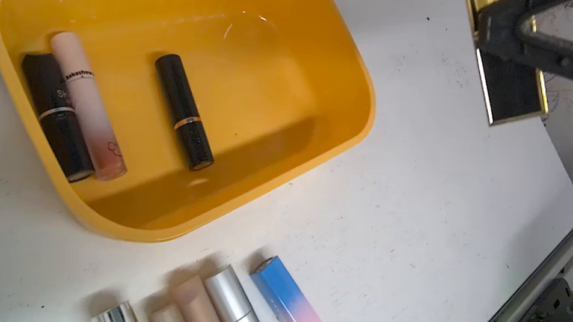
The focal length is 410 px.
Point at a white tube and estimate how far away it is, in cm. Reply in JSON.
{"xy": [96, 127], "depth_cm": 25.3}
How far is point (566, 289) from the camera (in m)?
0.51
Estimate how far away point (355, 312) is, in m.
0.34
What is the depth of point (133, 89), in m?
0.29
